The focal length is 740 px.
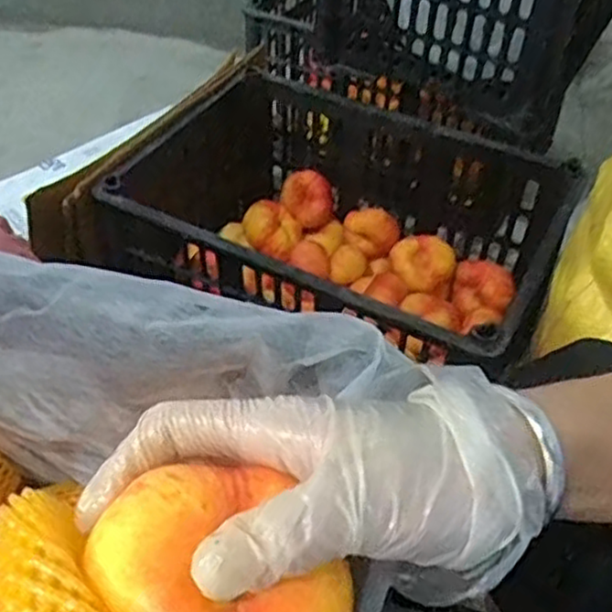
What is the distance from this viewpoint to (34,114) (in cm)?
159.1

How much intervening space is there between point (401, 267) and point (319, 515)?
846 mm

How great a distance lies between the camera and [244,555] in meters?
0.218

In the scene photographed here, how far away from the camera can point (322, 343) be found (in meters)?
0.358

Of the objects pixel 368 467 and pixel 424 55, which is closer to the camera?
pixel 368 467

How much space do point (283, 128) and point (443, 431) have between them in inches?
36.74

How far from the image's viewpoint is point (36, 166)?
1.426 metres

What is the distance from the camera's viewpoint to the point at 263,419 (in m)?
0.253

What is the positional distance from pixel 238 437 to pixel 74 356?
159 millimetres

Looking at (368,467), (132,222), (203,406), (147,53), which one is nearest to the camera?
(368,467)

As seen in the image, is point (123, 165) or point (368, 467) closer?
point (368, 467)

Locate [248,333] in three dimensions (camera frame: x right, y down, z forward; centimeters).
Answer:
(-2.8, 1.3, 35.4)

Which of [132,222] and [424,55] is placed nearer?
[132,222]

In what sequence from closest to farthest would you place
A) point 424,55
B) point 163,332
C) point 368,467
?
point 368,467 → point 163,332 → point 424,55

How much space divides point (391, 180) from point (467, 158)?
0.460 feet

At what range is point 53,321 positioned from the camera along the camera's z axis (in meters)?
0.375

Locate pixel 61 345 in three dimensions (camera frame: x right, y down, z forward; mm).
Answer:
(-126, 20, 378)

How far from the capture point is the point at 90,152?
145.9 centimetres

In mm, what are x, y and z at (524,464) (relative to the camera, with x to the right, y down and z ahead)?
(72, 52, 246)

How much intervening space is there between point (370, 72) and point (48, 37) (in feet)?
3.472

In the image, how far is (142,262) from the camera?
0.896 m

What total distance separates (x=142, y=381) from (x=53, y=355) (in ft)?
0.157

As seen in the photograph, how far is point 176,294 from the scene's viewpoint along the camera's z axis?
0.402 meters
